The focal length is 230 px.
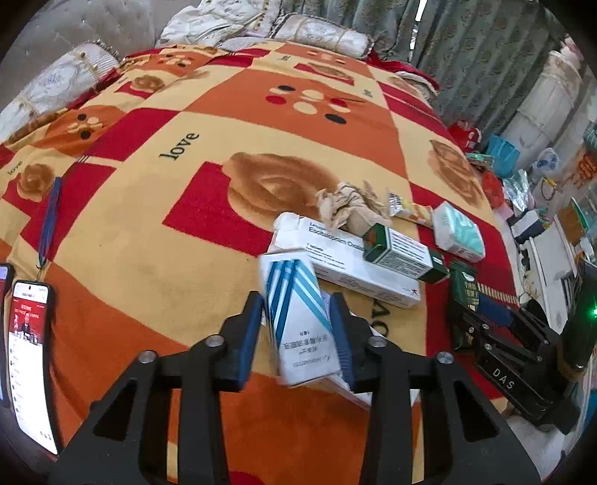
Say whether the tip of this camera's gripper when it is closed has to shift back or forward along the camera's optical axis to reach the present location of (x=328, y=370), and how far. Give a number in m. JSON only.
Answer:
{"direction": "back", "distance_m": 0.033}

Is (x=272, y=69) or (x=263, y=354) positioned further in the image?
(x=272, y=69)

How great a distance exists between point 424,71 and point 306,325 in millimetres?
2209

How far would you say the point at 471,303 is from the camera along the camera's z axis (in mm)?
161

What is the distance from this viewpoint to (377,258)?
0.518 feet

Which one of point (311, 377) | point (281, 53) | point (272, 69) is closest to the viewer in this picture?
point (311, 377)

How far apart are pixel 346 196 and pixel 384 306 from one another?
0.09 metres

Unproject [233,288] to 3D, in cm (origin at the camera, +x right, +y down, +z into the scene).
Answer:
(-4.4, 3.1, 15.8)

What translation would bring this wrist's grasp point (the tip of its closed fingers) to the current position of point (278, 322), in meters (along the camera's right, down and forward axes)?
(-0.008, 0.003, -0.023)

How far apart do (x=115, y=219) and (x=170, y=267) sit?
0.08 m

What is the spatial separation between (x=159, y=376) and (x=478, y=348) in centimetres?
18.8

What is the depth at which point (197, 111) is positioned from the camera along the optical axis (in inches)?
10.50

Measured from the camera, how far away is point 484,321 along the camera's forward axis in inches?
5.20

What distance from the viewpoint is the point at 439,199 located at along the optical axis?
0.899 ft

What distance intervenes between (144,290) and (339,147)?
0.878 ft

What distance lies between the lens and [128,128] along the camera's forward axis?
0.23m

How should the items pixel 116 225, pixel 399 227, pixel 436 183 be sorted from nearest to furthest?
pixel 116 225
pixel 399 227
pixel 436 183

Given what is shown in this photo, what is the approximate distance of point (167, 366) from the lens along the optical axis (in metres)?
0.07

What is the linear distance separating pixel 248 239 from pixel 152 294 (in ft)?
0.29

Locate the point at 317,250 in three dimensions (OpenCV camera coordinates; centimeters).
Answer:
(1.5, 0.4, 15.3)

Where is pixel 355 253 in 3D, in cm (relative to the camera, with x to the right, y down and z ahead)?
(4.4, 0.6, 16.3)

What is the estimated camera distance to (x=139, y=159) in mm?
203

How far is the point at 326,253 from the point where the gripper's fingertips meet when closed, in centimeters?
4.3

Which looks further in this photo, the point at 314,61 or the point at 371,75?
the point at 371,75

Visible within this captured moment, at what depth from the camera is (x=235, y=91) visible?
1.038 ft

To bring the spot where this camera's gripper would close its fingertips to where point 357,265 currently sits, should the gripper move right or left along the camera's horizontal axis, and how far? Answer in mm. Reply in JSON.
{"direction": "right", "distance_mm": 44}

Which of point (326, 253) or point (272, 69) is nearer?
point (326, 253)
